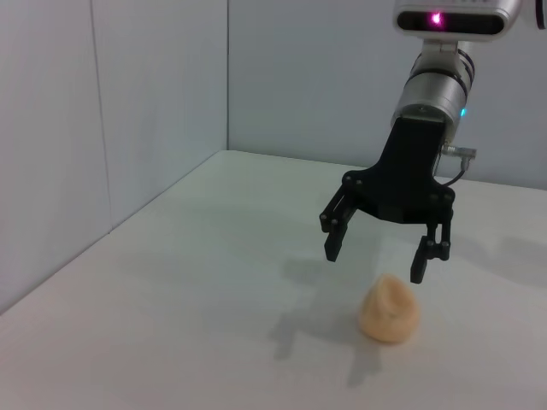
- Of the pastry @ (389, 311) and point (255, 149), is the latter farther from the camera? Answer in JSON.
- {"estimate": true}
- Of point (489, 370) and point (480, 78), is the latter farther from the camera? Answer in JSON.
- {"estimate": true}
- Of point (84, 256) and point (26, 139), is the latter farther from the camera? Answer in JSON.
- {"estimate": false}
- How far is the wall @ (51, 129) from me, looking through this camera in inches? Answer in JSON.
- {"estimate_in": 20.4}
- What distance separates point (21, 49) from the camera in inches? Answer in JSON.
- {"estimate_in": 18.3}
